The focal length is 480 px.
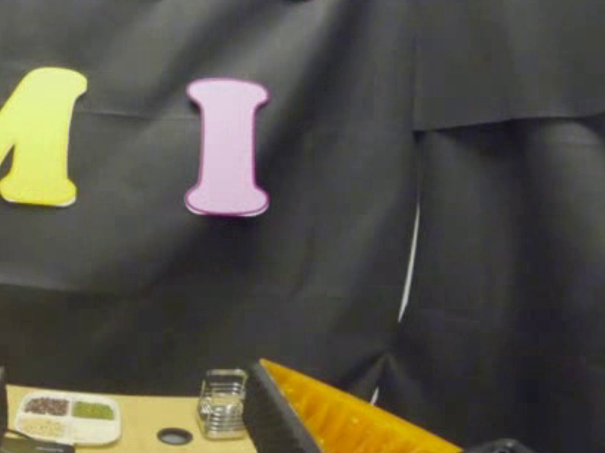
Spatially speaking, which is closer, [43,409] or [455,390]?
[43,409]

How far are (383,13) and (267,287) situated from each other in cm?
80.5

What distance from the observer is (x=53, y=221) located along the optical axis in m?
0.83

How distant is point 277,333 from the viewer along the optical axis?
3.274 ft

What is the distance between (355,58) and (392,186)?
346 millimetres

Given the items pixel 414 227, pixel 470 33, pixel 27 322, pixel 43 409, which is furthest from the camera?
pixel 414 227

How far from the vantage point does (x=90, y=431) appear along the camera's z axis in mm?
600

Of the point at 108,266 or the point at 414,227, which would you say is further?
the point at 414,227

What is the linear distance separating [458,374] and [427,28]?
860mm

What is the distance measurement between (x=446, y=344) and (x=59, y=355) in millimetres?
791

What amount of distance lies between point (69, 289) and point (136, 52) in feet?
1.90

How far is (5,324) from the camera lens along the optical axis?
0.79m

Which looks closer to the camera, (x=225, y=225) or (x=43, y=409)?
(x=43, y=409)

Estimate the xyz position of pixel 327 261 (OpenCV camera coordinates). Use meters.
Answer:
(0.057, 0.083, 1.030)

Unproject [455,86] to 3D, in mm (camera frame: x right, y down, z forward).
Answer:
(360, -324, 968)

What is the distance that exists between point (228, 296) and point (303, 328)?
0.621ft

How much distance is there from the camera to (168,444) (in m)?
0.63

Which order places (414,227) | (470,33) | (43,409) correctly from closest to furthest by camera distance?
(43,409) < (470,33) < (414,227)

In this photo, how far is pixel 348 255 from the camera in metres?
1.04

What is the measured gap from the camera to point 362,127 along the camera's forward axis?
1.06m

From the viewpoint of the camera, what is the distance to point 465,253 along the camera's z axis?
3.059 feet

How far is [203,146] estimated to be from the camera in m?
0.93

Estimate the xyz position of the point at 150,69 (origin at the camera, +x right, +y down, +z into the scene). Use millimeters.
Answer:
(-299, -370, 900)
